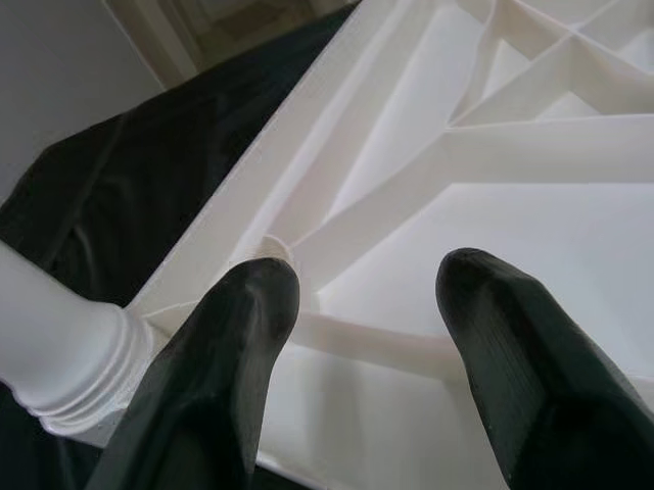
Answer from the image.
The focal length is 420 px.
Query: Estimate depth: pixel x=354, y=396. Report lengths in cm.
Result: Its depth is about 13.6 centimetres.
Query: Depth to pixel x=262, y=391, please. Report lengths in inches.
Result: 3.1 inches.
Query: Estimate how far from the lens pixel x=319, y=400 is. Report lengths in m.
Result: Estimated at 0.140 metres.
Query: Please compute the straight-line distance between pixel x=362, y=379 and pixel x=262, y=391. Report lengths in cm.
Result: Roughly 6.7 centimetres in a straight line.
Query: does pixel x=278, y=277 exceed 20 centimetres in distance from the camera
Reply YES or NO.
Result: NO
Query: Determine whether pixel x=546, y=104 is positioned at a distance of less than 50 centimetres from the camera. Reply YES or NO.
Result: YES
